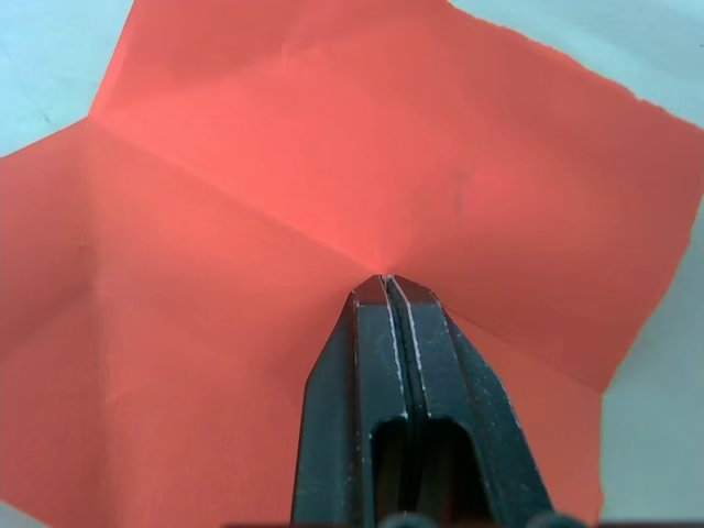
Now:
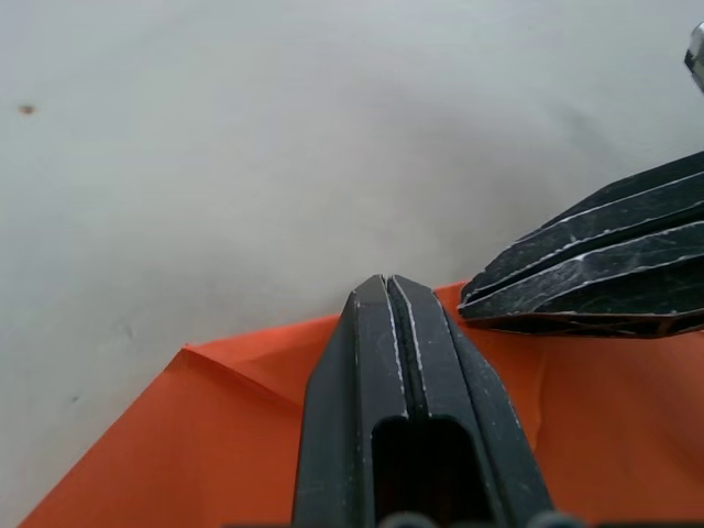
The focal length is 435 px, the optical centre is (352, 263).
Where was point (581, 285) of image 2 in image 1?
moved
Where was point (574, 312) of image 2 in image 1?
moved
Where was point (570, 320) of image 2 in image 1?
moved
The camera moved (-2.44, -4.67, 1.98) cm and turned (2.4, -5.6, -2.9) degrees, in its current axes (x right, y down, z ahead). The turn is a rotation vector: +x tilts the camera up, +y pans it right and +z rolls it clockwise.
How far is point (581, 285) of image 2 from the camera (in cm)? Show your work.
In image 1: it moved, so can't triangulate
Depth ~ 8.8 cm
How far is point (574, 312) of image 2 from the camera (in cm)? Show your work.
In image 1: it moved, so can't triangulate
Depth ~ 8.8 cm
